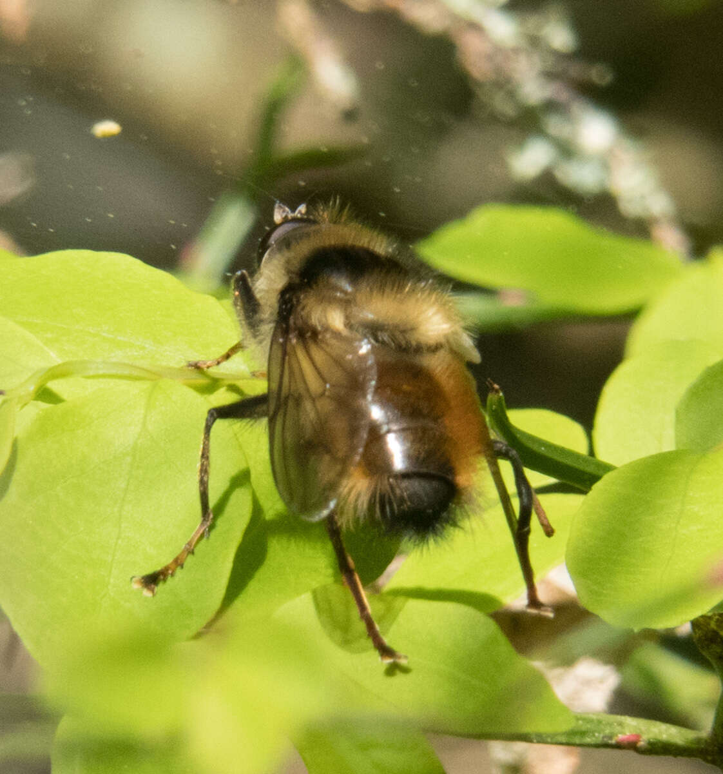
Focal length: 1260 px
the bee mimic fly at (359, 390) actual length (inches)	0.7
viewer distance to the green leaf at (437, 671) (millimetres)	45
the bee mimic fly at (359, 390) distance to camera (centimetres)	5.0
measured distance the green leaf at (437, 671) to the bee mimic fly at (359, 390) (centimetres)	1.2
